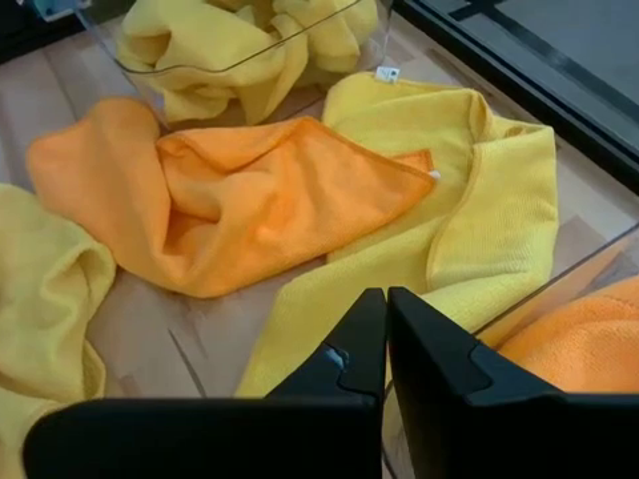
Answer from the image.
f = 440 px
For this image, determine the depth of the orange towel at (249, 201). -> 0.316 m
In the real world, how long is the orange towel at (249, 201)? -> 0.287 m
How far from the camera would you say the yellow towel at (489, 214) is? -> 0.318 m
